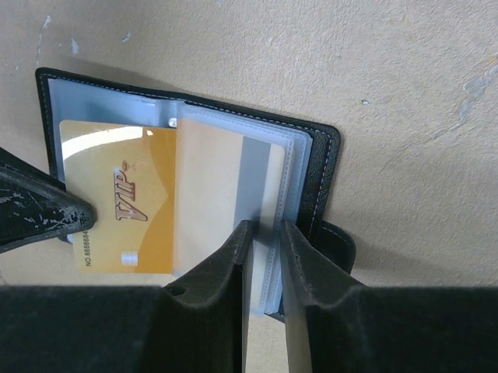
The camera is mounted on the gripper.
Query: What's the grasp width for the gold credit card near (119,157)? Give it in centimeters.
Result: 4.6 centimeters wide.
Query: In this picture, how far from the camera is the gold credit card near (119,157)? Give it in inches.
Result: Roughly 6.1 inches from the viewpoint.
